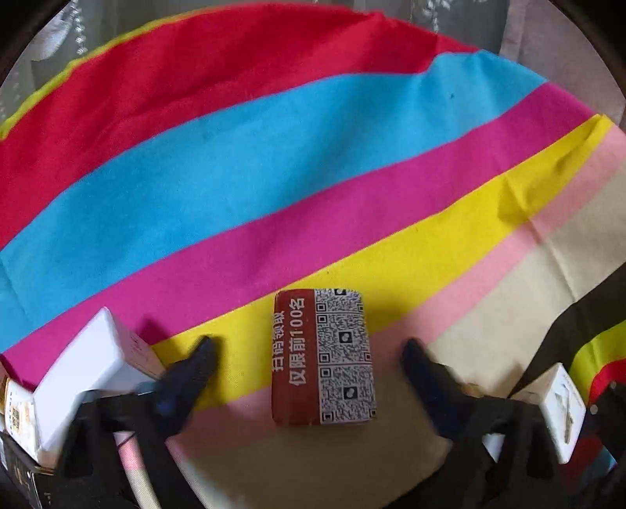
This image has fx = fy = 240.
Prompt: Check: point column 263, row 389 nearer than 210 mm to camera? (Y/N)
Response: Y

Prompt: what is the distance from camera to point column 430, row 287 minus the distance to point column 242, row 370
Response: 23 mm

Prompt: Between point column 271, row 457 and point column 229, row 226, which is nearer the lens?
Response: Point column 271, row 457

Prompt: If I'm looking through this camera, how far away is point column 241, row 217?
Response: 119 mm

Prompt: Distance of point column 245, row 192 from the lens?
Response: 114 mm

